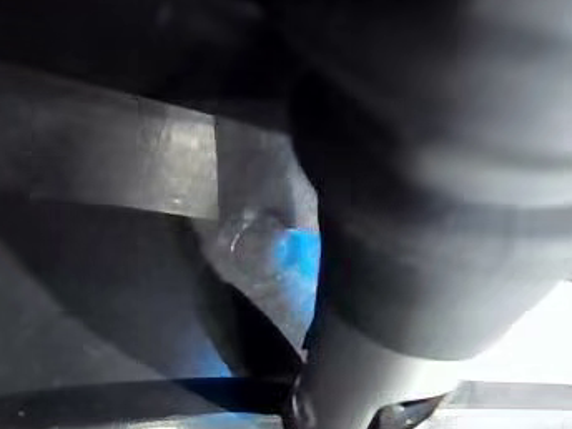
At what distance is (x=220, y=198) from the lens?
0.103 metres

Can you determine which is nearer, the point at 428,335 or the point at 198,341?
the point at 428,335

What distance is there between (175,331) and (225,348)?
0.036ft

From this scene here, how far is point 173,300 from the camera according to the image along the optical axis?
0.099 metres

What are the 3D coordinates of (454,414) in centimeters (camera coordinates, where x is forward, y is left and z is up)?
(12.4, -4.3, -5.1)

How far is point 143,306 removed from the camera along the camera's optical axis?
0.097m

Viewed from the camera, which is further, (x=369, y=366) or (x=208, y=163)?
(x=208, y=163)

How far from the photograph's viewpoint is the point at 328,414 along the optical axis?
82 millimetres

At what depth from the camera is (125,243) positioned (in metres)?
0.098

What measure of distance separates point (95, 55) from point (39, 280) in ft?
0.138

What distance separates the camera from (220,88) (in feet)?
0.311

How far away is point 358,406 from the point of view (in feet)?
0.250

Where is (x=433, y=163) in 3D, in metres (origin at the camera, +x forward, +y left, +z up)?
(0.048, -0.013, 0.004)

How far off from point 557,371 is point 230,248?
0.340 ft

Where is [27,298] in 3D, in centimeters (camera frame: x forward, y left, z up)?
(9.3, 5.0, -1.6)

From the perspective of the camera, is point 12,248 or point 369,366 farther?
point 12,248

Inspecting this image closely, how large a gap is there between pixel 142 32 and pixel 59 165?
1.18 inches

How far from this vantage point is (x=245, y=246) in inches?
4.06

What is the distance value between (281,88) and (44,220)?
51 mm

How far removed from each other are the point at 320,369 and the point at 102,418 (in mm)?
48

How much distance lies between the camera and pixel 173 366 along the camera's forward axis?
9.8cm
